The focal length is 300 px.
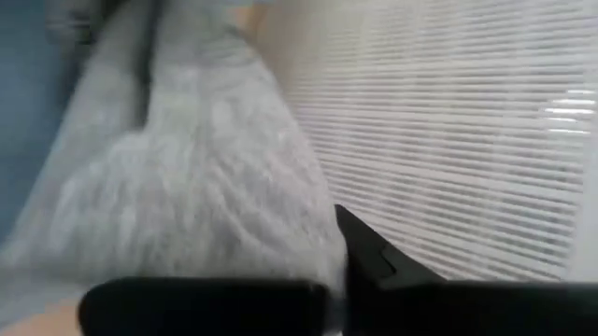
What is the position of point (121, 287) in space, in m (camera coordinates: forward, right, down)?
(0.034, -0.020, 0.014)

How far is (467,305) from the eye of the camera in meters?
0.034

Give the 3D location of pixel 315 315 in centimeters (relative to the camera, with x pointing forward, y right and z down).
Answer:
(3.6, 0.2, 1.8)

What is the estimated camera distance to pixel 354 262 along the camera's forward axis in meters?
0.068

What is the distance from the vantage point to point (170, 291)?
0.034 m

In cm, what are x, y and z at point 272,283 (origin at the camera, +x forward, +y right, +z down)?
(3.5, -0.3, 1.3)

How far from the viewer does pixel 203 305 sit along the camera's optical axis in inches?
1.38

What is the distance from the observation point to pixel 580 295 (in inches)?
1.32

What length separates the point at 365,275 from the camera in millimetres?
61

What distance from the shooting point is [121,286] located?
0.113 ft

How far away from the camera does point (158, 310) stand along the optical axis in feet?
0.117

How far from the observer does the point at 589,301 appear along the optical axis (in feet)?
0.111
